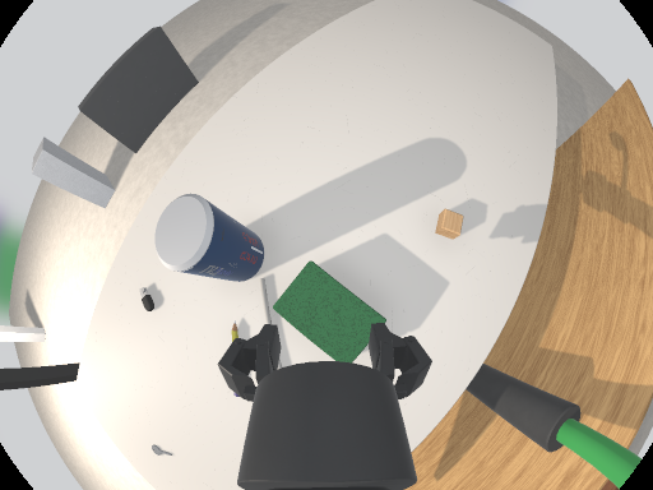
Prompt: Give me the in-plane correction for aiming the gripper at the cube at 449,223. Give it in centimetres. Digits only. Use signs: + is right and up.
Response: [14.0, 4.6]

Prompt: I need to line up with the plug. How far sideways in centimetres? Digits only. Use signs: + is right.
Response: -26.1

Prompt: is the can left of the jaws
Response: Yes.

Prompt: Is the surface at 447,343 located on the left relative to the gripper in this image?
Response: No.

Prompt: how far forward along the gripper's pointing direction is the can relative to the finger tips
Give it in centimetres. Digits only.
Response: 3.5

